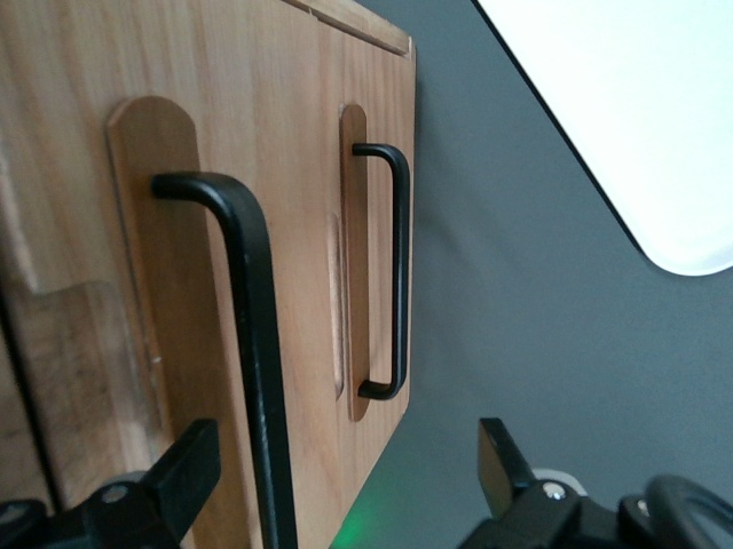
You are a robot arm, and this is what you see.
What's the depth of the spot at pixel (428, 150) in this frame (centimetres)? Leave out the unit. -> 36.9
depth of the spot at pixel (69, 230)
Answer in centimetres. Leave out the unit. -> 10.3
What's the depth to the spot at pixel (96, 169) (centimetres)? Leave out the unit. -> 10.7
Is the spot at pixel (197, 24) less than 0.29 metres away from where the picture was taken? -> Yes
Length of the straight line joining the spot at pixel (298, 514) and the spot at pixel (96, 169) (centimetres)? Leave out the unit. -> 20.3
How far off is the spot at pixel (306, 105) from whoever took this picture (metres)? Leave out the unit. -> 0.194
